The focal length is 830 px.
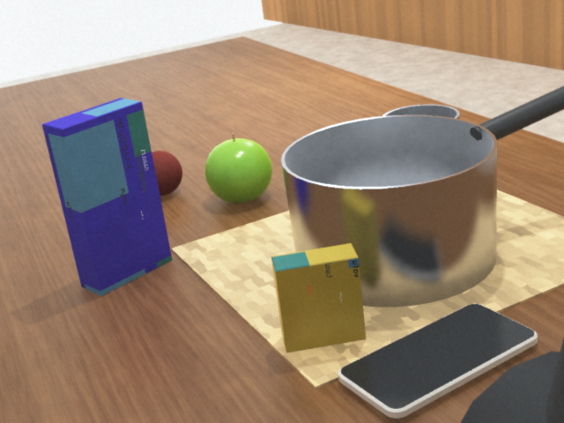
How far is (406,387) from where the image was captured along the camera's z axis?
61.0cm

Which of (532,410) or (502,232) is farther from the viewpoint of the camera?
(502,232)

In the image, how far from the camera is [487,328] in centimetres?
67.0

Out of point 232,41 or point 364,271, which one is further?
point 232,41

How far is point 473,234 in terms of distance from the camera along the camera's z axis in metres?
0.729

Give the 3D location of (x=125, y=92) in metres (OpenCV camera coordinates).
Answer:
(-0.303, -0.230, 1.601)

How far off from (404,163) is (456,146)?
6.4 cm

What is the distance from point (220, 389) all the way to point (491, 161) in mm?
305

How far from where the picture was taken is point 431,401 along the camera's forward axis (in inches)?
23.68

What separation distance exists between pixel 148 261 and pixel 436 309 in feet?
1.009

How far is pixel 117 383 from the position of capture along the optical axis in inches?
26.74

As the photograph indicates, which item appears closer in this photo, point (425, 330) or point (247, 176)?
point (425, 330)

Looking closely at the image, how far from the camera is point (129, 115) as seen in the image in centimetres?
80.6

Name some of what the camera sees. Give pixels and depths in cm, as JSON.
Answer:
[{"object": "pot", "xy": [419, 219], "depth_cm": 69.9}, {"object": "phone", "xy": [435, 359], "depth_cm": 63.8}, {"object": "box", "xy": [319, 297], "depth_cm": 67.0}]

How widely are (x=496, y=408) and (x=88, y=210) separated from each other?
0.530m

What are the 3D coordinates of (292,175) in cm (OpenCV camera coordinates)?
(0.9, -3.2, 74.2)

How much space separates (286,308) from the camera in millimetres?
670

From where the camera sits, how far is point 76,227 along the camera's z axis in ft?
2.652
